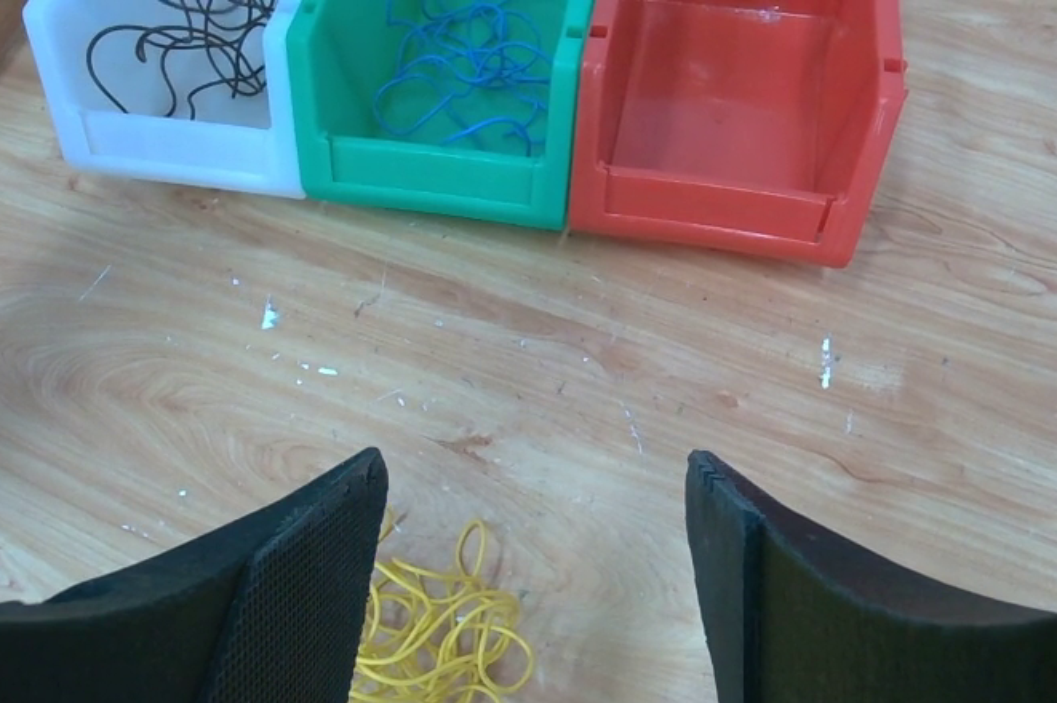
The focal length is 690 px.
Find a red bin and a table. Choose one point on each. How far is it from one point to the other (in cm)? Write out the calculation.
Red bin: at (723, 200), depth ≈ 28.2 cm
Table: at (1011, 398), depth ≈ 28.8 cm
Difference in the image plane ≈ 14.8 cm
Depth difference = 28.8 - 28.2 = 0.6 cm
Straight-line distance = sqrt(difference in the image plane^2 + depth difference^2) = sqrt(14.8^2 + 0.6^2) = 14.8 cm
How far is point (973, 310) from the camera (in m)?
0.303
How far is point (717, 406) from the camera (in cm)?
29.3
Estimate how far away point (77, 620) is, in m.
0.055
